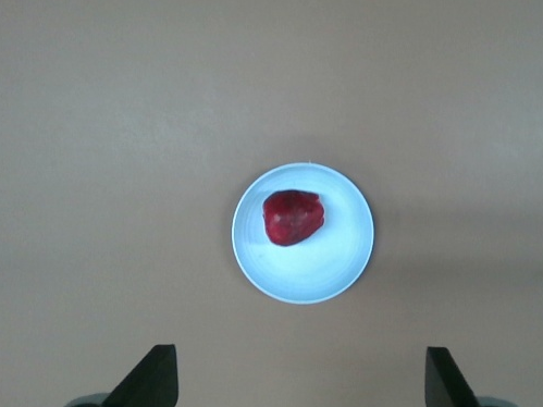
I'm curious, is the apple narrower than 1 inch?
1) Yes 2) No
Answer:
2
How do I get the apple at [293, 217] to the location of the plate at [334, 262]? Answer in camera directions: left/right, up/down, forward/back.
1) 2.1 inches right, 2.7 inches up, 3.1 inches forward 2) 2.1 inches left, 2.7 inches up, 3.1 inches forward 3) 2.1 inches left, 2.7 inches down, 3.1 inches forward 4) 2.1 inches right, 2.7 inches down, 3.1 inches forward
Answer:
4
